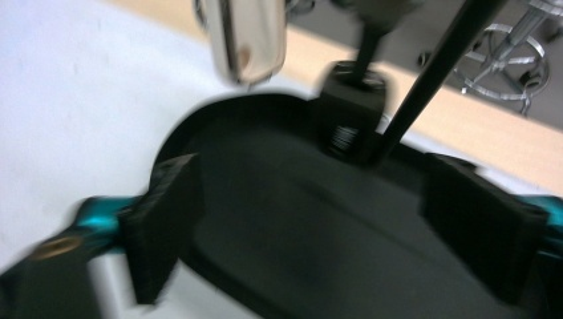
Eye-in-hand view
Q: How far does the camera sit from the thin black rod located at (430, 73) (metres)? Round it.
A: Roughly 0.13 m
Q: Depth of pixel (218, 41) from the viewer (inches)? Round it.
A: Roughly 5 in
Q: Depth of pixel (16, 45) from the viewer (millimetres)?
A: Roughly 306 mm
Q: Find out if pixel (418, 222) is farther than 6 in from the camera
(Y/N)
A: Y
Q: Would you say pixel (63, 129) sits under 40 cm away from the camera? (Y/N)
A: Y
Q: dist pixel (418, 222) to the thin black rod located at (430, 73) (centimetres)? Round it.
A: Roughly 13 cm
